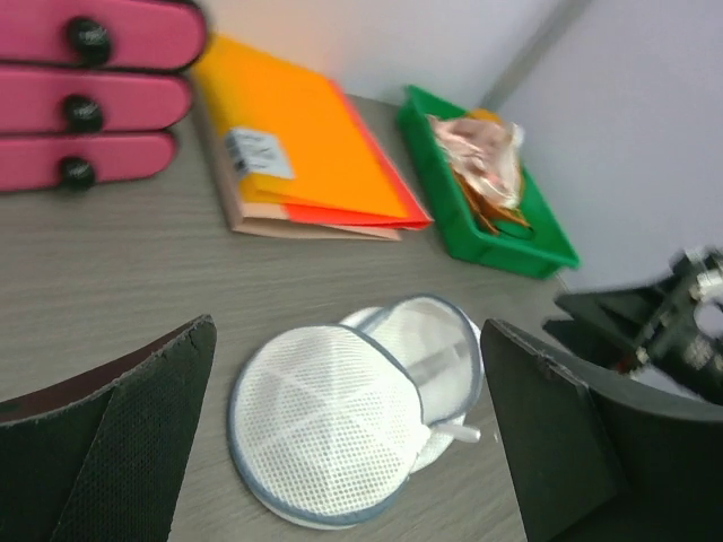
How much distance separates the camera from pixel (443, 521)?
Options: 18 cm | 76 cm | 37 cm
Answer: 37 cm
How far is pixel (217, 263) from where the picture was taken?
Options: 42 cm | 59 cm
Answer: 42 cm
What's the camera depth reading for pixel (548, 419)?
Options: 10 cm | 5 cm
Answer: 10 cm
Depth to pixel (223, 211), please.
Options: 46 cm | 66 cm
Answer: 46 cm
Report the depth value at pixel (181, 36).
Options: 22 cm | 34 cm
Answer: 34 cm
How far is pixel (312, 159) from me, looking through this camera?
Options: 91 cm | 156 cm | 53 cm | 267 cm
Answer: 53 cm
Depth reading at pixel (242, 496)?
Options: 31 cm | 47 cm
Answer: 31 cm
